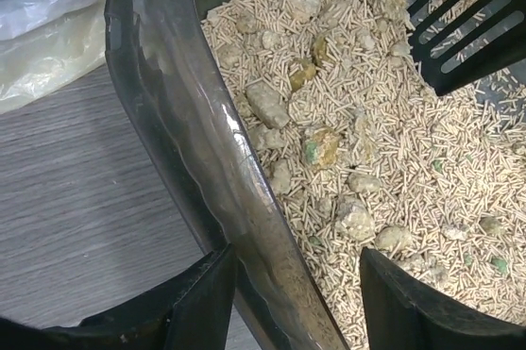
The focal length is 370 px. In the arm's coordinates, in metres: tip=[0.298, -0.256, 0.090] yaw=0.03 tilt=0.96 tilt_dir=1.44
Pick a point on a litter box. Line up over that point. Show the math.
Litter box: at (173, 93)
Where the gripper would land: (297, 253)
Gap right in the image ≈ -0.047 m
Gap up in the image ≈ 0.052 m
Image right, in the arm's axes = (cos(yaw), sin(yaw)) = (cos(0.03), sin(0.03)) = (1.000, 0.030)
Image up, in the arm's axes = (-sin(yaw), cos(yaw)) = (-0.030, 1.000)
Move = gap right × image right + gap up × image up = -0.047 × (1.000, 0.030) + 0.052 × (-0.030, 1.000) = (-0.049, 0.051) m
Target = tip + move = (0.298, -0.256) + (-0.049, 0.051) = (0.249, -0.205) m
Length of the move = √((-0.049)² + 0.051²) = 0.071 m
Lined up to begin with (within 0.02 m)? 0.071 ≥ 0.02, so no
